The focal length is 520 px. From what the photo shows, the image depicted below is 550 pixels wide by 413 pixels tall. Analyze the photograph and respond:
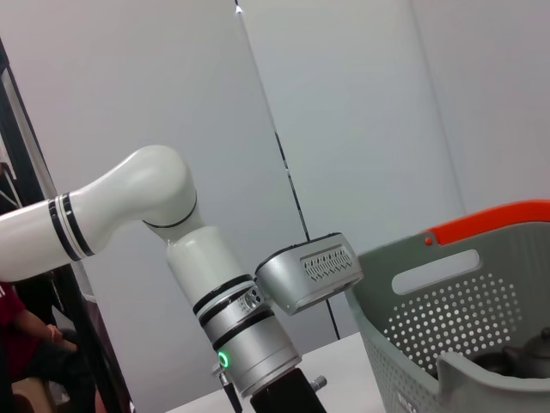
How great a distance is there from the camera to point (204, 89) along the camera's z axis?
907mm

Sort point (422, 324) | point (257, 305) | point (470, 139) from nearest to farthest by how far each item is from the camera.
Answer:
point (257, 305) < point (422, 324) < point (470, 139)

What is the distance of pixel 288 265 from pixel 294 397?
0.11 metres

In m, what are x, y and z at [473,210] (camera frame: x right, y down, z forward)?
(0.333, 0.001, 0.906)

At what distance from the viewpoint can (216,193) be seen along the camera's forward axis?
0.92 metres

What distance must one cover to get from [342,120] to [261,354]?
578 millimetres

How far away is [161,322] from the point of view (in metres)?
0.92

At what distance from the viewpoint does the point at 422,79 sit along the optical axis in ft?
2.94

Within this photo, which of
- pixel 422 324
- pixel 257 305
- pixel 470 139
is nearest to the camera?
pixel 257 305

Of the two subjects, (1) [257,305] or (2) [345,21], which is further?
(2) [345,21]

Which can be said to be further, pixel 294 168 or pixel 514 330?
pixel 294 168

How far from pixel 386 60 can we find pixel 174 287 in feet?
1.76

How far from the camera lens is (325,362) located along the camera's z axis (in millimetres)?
812

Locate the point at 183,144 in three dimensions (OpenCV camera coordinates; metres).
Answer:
(-0.169, -0.114, 0.911)

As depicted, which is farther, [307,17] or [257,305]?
[307,17]

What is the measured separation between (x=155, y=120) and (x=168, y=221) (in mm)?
496

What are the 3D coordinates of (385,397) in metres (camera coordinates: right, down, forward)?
(0.110, 0.197, 0.549)

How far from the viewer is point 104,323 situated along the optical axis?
91.2 cm

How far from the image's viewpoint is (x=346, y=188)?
93.4 cm

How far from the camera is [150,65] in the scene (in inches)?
35.26

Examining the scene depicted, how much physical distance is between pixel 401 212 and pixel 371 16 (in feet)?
1.12

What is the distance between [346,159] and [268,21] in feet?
0.89

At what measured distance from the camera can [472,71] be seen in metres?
0.80
